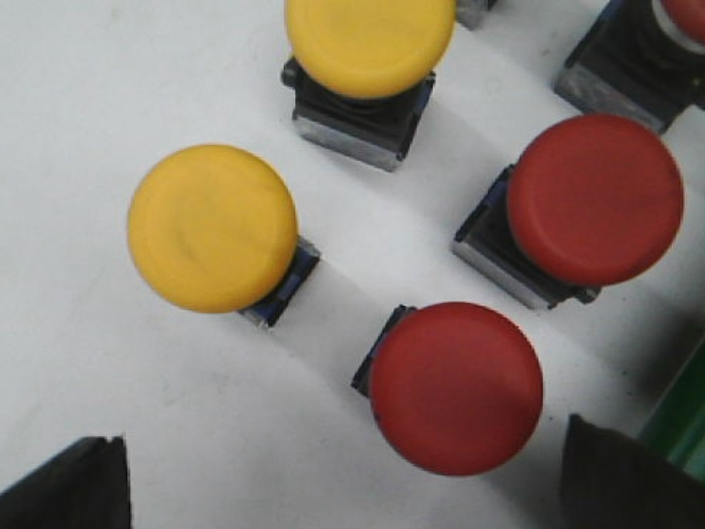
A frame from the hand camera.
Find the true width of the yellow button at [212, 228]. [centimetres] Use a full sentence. To grasp the yellow button at [212, 228], the gripper must open about 4 cm.
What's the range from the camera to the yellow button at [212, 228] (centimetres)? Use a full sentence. In this image, the depth of the yellow button at [212, 228] is roughly 16 cm.
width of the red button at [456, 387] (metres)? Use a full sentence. The width across the red button at [456, 387] works out to 0.04 m.
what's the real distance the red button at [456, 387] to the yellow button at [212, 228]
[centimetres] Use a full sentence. Going straight from the red button at [456, 387] to the yellow button at [212, 228] covers 6 cm.
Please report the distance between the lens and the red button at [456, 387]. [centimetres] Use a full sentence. From where the picture was taken, the red button at [456, 387] is about 15 cm away.
